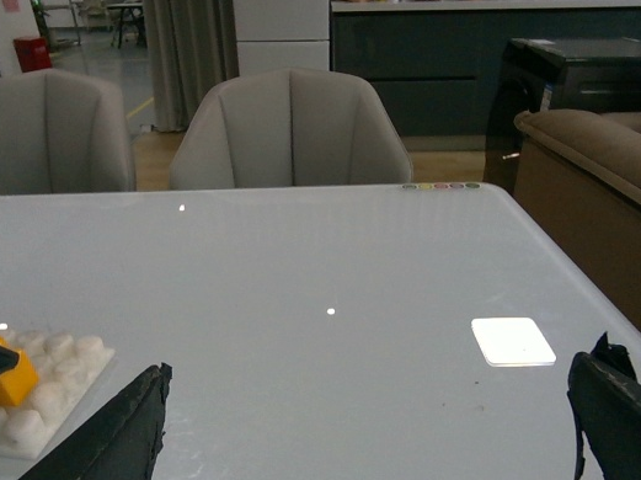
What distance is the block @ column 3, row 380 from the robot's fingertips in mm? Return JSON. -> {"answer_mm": 384}
